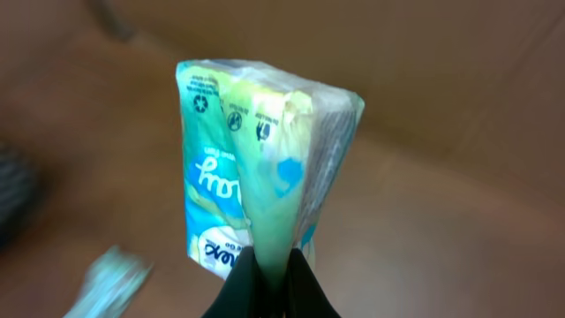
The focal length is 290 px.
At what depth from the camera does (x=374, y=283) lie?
15.03 inches

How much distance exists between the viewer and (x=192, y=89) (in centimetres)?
9.8

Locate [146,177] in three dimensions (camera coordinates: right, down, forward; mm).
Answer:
(-230, 34, 493)

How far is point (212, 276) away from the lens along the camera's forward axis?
40.4 centimetres

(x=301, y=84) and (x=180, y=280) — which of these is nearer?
(x=301, y=84)

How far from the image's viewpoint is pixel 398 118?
442 mm

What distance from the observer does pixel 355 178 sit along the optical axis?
0.460 metres

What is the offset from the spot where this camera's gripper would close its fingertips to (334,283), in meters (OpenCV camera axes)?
(0.073, 0.136, 0.291)

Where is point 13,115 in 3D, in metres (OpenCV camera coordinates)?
(-0.560, -0.089, 0.597)

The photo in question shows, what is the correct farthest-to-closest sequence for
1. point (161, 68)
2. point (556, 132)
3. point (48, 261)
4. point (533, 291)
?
1. point (161, 68)
2. point (48, 261)
3. point (533, 291)
4. point (556, 132)

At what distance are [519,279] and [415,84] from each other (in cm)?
28.8

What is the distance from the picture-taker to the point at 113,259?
1.398 feet

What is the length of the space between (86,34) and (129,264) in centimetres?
61.8

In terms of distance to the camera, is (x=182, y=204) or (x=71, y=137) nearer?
(x=182, y=204)

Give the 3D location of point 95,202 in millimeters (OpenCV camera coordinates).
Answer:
(-309, 75, 476)

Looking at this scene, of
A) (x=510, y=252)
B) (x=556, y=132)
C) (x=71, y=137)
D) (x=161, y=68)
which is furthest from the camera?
(x=161, y=68)

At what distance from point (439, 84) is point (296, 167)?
1.173ft

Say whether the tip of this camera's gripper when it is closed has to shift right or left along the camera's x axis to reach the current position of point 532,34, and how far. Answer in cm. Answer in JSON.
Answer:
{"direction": "right", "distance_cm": 23.7}

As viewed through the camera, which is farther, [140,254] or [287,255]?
[140,254]

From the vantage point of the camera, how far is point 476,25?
28.4 cm

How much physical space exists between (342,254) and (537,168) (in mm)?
289

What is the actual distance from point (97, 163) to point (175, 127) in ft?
0.496

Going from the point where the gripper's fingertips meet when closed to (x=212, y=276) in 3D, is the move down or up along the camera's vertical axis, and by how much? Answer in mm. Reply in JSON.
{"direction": "down", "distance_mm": 134}

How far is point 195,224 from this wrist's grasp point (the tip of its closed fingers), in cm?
3.8

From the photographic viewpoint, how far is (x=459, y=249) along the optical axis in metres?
0.394

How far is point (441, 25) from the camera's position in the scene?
0.301 metres

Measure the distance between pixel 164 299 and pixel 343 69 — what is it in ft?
1.356
